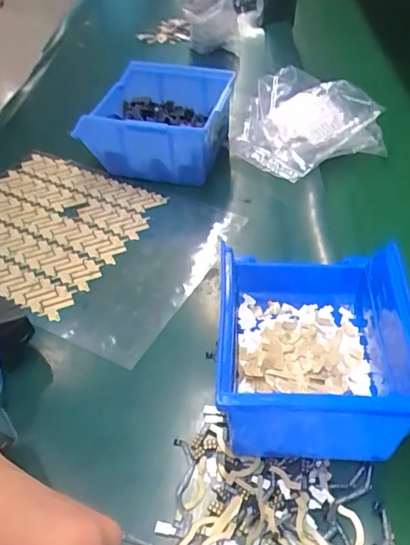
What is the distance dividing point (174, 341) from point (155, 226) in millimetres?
129

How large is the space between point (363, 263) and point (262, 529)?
0.180 meters

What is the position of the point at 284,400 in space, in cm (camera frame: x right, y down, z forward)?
(3.7, 6.0, 23.1)

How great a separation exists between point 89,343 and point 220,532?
156 millimetres

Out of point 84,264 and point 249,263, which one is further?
point 84,264

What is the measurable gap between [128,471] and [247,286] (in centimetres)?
14.7

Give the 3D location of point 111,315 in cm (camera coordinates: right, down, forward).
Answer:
(-7.0, 3.2, 37.2)

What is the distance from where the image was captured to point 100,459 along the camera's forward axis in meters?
0.293

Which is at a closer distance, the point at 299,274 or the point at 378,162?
the point at 299,274

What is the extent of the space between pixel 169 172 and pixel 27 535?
1.125 ft

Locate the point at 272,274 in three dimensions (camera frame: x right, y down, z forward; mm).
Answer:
(48, 2, 348)

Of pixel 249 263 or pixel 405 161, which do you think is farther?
pixel 405 161

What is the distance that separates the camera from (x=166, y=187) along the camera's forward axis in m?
0.469

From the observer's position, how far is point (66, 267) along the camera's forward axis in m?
0.399

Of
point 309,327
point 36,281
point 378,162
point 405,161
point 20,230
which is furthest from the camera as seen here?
point 405,161

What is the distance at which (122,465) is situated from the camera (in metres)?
0.289

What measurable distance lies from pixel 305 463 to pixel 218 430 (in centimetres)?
5.3

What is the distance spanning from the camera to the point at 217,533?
0.251m

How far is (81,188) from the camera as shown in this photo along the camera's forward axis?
18.70 inches

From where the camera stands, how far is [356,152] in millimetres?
503

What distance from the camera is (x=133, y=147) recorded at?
45.4 cm

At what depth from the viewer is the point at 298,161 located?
46.6cm

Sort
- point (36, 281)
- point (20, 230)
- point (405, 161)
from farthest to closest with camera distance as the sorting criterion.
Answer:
point (405, 161) > point (20, 230) > point (36, 281)
